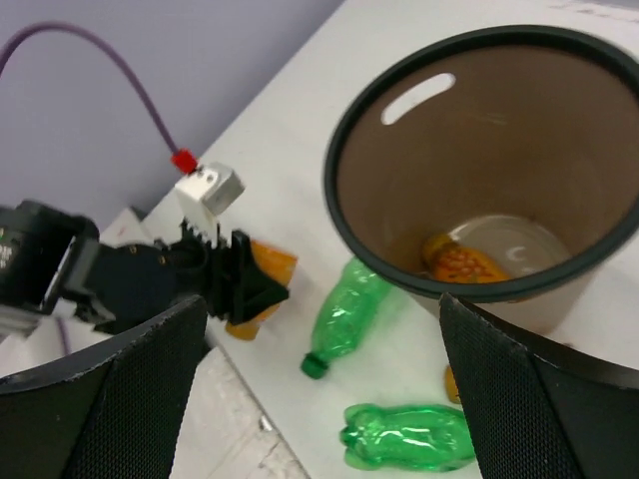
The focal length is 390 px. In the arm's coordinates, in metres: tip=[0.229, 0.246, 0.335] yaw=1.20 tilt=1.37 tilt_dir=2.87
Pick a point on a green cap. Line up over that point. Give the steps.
Green cap: at (316, 368)
Going straight down, the gripper lands at: (461, 390)
Gap right in the picture ≈ -0.156 m
Gap up in the picture ≈ 0.031 m
Picture right, in the arm's axes = (cos(yaw), sin(yaw)) = (cos(1.20), sin(1.20)) = (0.362, 0.932)
Picture up, in the arm's axes = (-sin(yaw), cos(yaw)) = (-0.932, 0.362)
Move = gap right · picture right + gap up · picture up = -0.156 · (0.362, 0.932) + 0.031 · (-0.932, 0.362) = (-0.085, -0.134) m
Goal = tip + move = (0.229, 0.246) + (-0.085, -0.134) = (0.144, 0.112) m
Length of the move = √((-0.085)² + (-0.134)²) = 0.159 m
Lined up before the move (within 0.02 m)? 0.159 ≥ 0.02, so no
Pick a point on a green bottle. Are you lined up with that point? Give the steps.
Green bottle: at (346, 314)
Going straight down, the gripper lands at: (461, 390)
Gap right in the picture ≈ -0.106 m
Gap up in the picture ≈ 0.082 m
Picture right, in the arm's axes = (cos(yaw), sin(yaw)) = (cos(1.20), sin(1.20)) = (0.362, 0.932)
Picture up, in the arm's axes = (-sin(yaw), cos(yaw)) = (-0.932, 0.362)
Move = gap right · picture right + gap up · picture up = -0.106 · (0.362, 0.932) + 0.082 · (-0.932, 0.362) = (-0.115, -0.069) m
Goal = tip + move = (0.229, 0.246) + (-0.115, -0.069) = (0.114, 0.177) m
Length of the move = √((-0.115)² + (-0.069)²) = 0.134 m
Lined up (within 0.02 m)? 0.134 ≥ 0.02, so no
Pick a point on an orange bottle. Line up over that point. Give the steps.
Orange bottle: at (278, 263)
Going straight down, the gripper lands at: (461, 390)
Gap right in the picture ≈ -0.160 m
Gap up in the picture ≈ 0.129 m
Picture right, in the arm's axes = (cos(yaw), sin(yaw)) = (cos(1.20), sin(1.20)) = (0.362, 0.932)
Picture up, in the arm's axes = (-sin(yaw), cos(yaw)) = (-0.932, 0.362)
Move = gap right · picture right + gap up · picture up = -0.160 · (0.362, 0.932) + 0.129 · (-0.932, 0.362) = (-0.178, -0.102) m
Goal = tip + move = (0.229, 0.246) + (-0.178, -0.102) = (0.051, 0.144) m
Length of the move = √((-0.178)² + (-0.102)²) = 0.205 m
Lined up before the move (within 0.02 m)? 0.205 ≥ 0.02, so no
